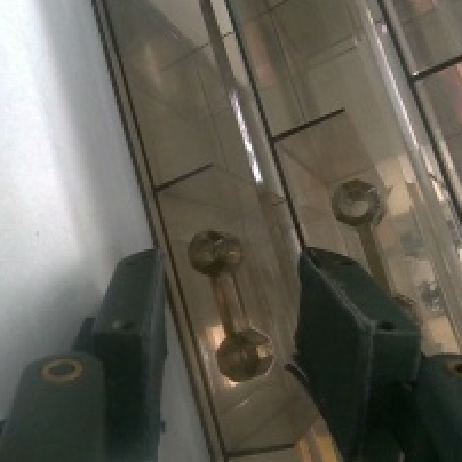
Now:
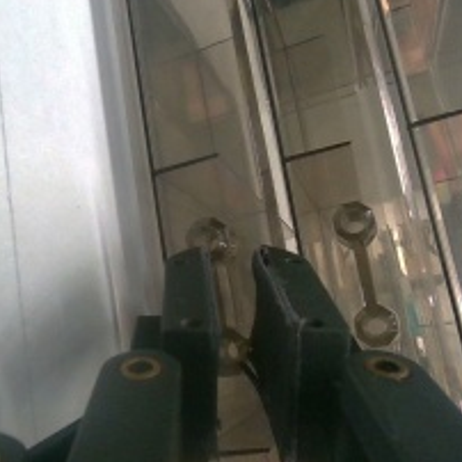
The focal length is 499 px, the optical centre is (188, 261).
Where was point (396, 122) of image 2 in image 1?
[396, 78]
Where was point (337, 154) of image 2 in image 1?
[331, 124]
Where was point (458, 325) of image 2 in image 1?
out of view
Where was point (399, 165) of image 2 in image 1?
[404, 125]
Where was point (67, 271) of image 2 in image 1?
[28, 308]
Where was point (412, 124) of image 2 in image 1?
[413, 78]
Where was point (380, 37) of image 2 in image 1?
out of view
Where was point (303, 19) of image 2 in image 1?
out of view
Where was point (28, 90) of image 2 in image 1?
out of view
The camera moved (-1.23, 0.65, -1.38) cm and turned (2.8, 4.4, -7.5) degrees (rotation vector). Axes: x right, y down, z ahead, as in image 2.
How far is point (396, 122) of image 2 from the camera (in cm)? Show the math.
Match in image 1: (396, 78)
Lens distortion: small
Without the rotation = (396, 78) rotated by (-2.8, -4.4, 7.5) degrees = (369, 135)
Disparity in x = 369 - 396 = -27 px
Pixels from centre = 369 - 188 = 181 px
Depth = (focal length × move right - pixels from centre × move ahead) / disparity = (499 × (-1.23) - 181 × (-1.38)) / (-27) = (-613.77 - (-249.78)) / (-27) = -363.99 / (-27) = 13.5 cm
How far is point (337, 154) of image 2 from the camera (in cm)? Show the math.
Match in image 1: (331, 124)
Lens distortion: small
Without the rotation = (331, 124) rotated by (-2.8, -4.4, 7.5) degrees = (304, 169)
Disparity in x = 304 - 337 = -33 px
Pixels from centre = 304 - 188 = 116 px
Depth = (focal length × move right - pixels from centre × move ahead) / disparity = (499 × (-1.23) - 116 × (-1.38)) / (-33) = (-613.77 - (-160.08)) / (-33) = -453.69 / (-33) = 13.7 cm
